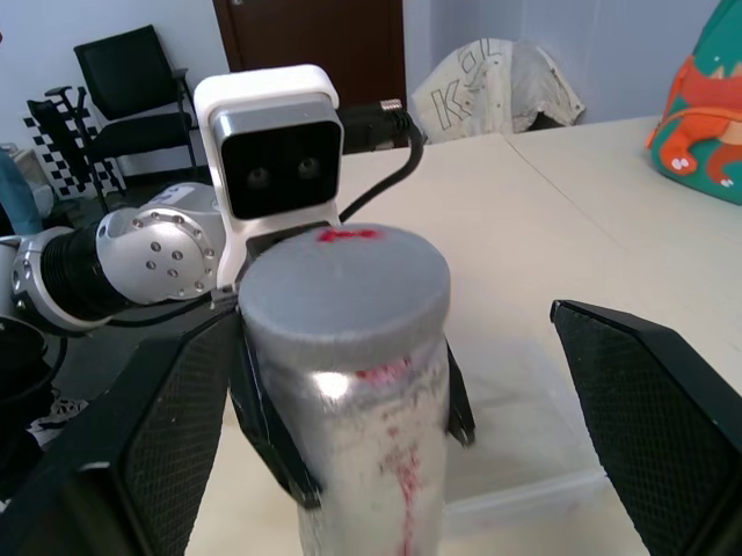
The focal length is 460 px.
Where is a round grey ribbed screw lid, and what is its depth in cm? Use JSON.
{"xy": [343, 298], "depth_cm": 9.8}
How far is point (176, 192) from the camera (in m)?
0.255
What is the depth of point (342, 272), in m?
0.105
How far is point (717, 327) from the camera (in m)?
0.341
